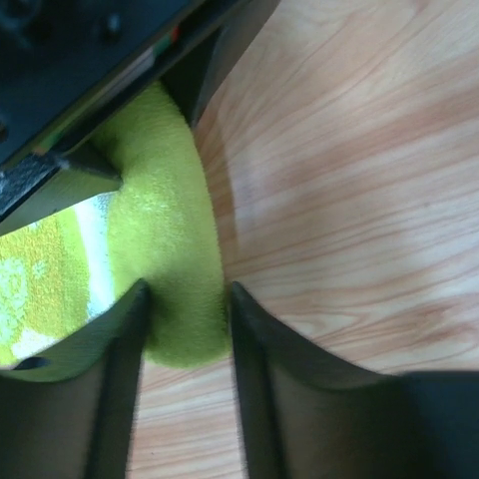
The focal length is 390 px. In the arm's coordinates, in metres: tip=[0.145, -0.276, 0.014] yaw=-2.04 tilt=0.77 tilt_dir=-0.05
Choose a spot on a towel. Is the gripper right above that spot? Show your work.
Towel: at (10, 293)
Going straight down, the gripper lands at: (188, 295)
Offset right in the image ≈ -0.083 m
Offset up in the image ≈ -0.007 m
Image right, in the arm's axes = (cos(yaw), sin(yaw)) = (cos(-2.04), sin(-2.04)) = (-0.452, -0.892)
Image up, in the arm's axes = (-sin(yaw), cos(yaw)) = (0.892, -0.452)
Move = offset right · image right + offset up · image up = -0.083 · (-0.452, -0.892) + (-0.007) · (0.892, -0.452) = (0.031, 0.077) m
Target = tip + move = (0.145, -0.276) + (0.031, 0.077) = (0.176, -0.199) m
Length of the move = √(0.031² + 0.077²) = 0.083 m
Lined up (within 0.02 m)? 0.083 ≥ 0.02, so no
